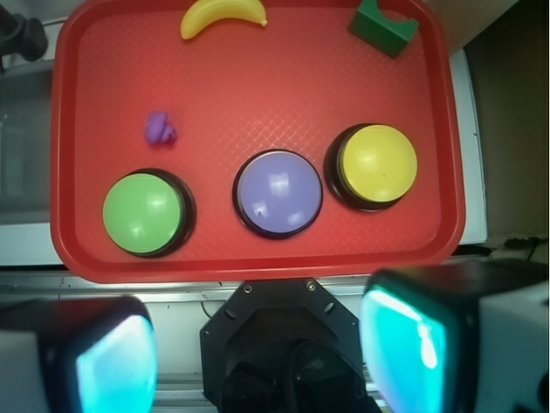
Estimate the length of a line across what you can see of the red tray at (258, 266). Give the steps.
True span ≈ 40.4 cm
Edges: (51, 141), (458, 141)
Span in the image = 458 − 51 = 407 px
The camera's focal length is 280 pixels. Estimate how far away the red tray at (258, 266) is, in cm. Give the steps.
Depth = focal length × true span / span in the image = 280 × 40.4 / 407 = 27.8 cm
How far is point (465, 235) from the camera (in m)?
0.287
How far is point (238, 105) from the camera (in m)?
0.283
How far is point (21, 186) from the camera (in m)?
0.284
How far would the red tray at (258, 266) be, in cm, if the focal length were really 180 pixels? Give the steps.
Depth = focal length × true span / span in the image = 180 × 40.4 / 407 = 17.9 cm
